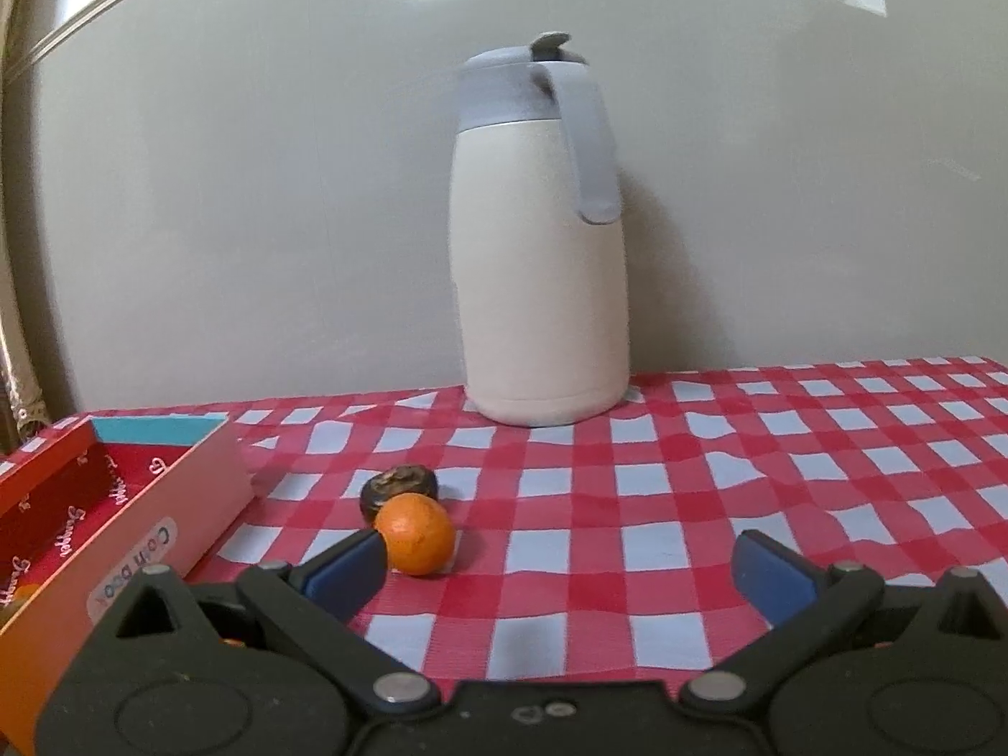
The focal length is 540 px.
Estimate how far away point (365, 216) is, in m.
0.456
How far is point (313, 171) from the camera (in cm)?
43.8
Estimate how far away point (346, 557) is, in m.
0.109
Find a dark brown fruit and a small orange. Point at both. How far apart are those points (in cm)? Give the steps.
Dark brown fruit: at (404, 478), depth: about 27.2 cm
Small orange: at (417, 530), depth: about 22.6 cm
Difference in the image plane: about 2.5 cm
Depth difference = 27.2 - 22.6 = 4.6 cm
Straight-line distance = sqrt(difference in the image plane^2 + depth difference^2) = sqrt(2.5^2 + 4.6^2) = 5.2 cm
